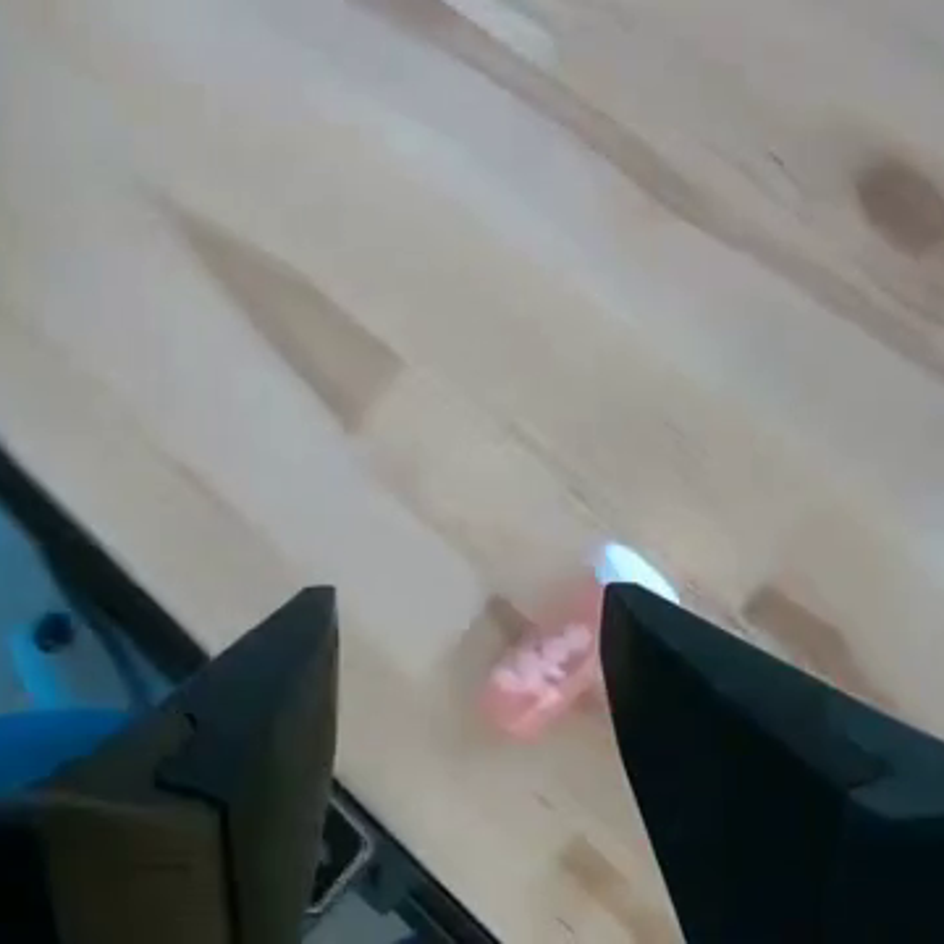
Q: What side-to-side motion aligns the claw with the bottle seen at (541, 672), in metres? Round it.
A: Right by 0.03 metres
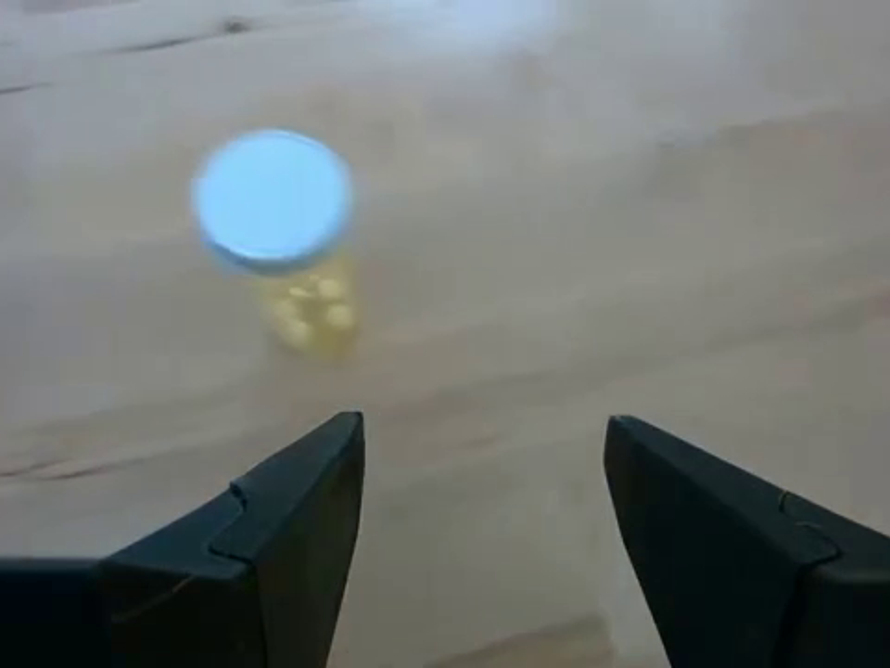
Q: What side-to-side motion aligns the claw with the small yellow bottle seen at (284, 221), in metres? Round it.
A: Left by 0.04 metres
